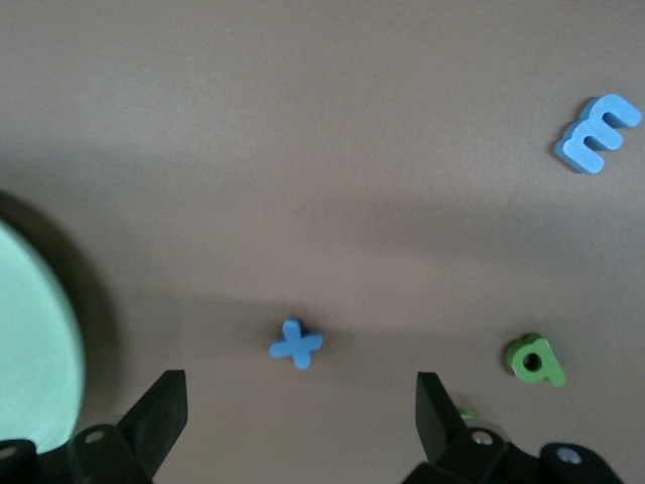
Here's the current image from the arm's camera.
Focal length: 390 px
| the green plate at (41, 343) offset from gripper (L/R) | Left 15.5 centimetres. |
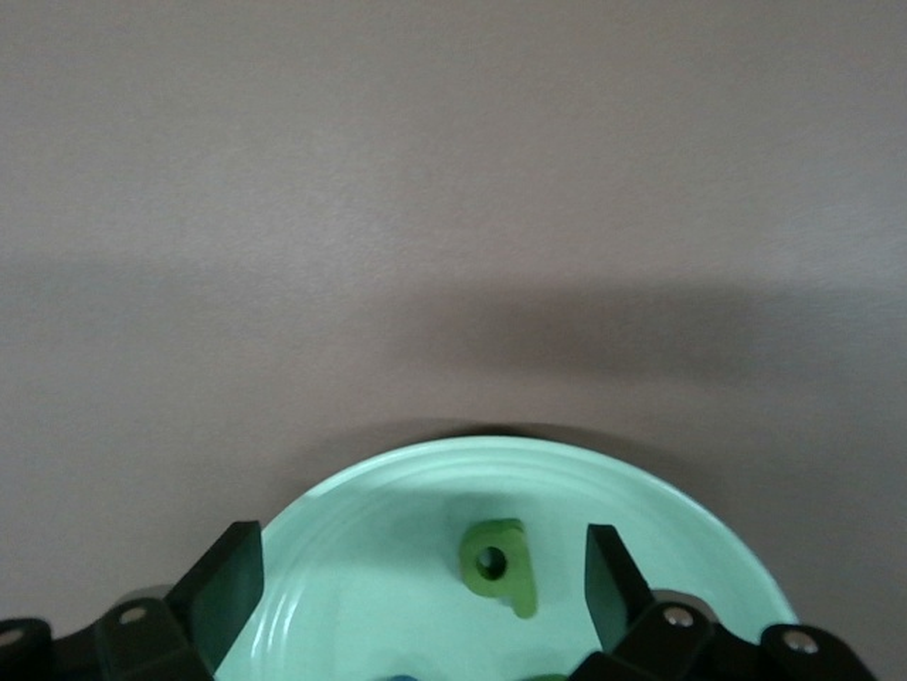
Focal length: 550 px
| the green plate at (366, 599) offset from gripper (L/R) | Left 2.3 centimetres. |
